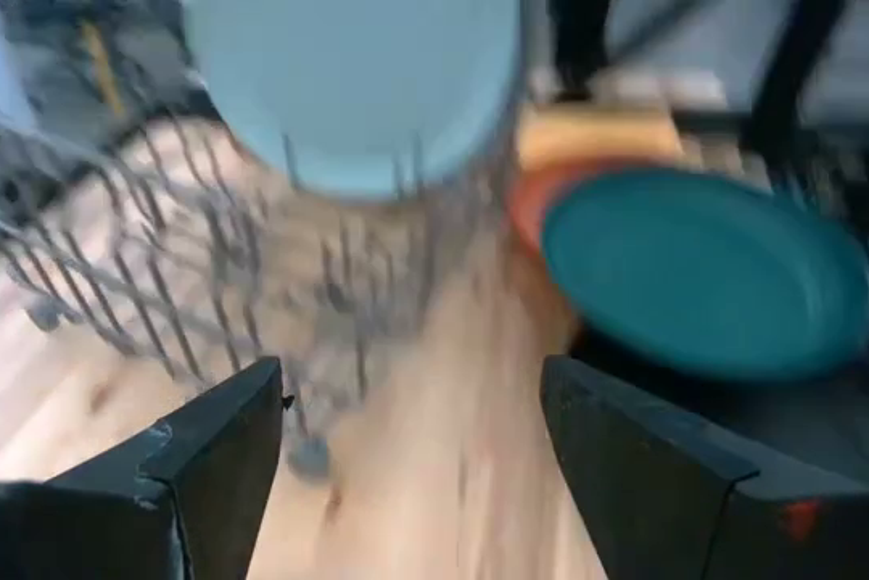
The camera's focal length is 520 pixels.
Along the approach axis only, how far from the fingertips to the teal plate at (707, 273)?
Close to 251 mm.
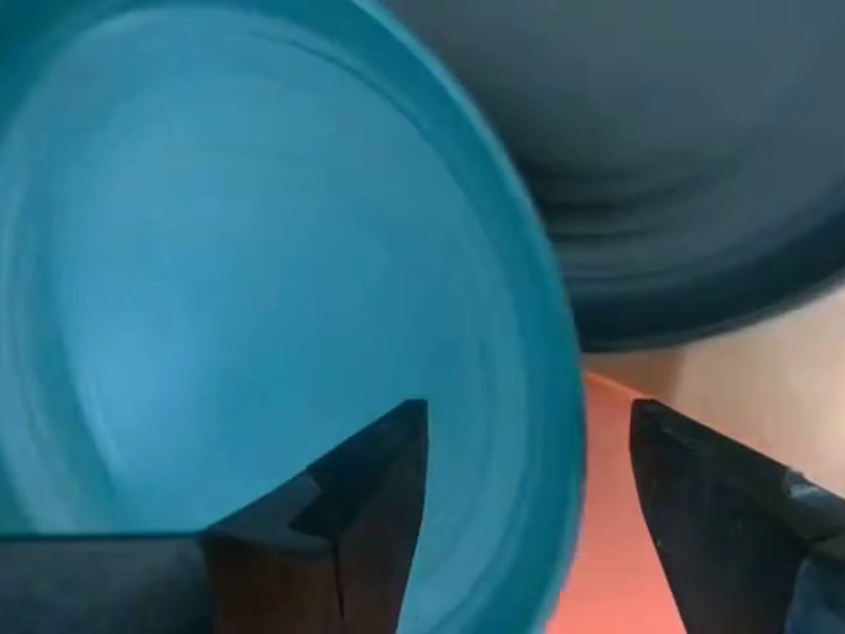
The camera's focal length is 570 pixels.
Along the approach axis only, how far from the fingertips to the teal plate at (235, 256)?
Close to 46 mm.
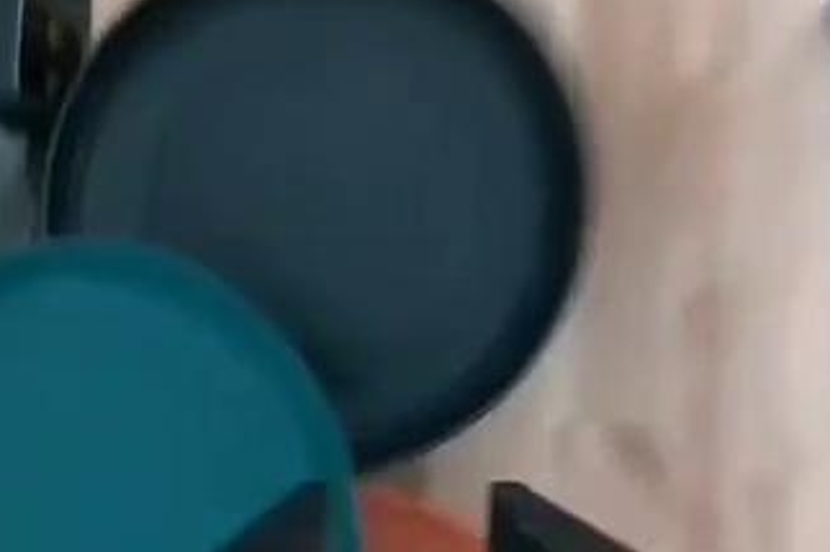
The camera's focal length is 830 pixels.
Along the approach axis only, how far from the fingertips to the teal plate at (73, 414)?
Close to 156 mm.
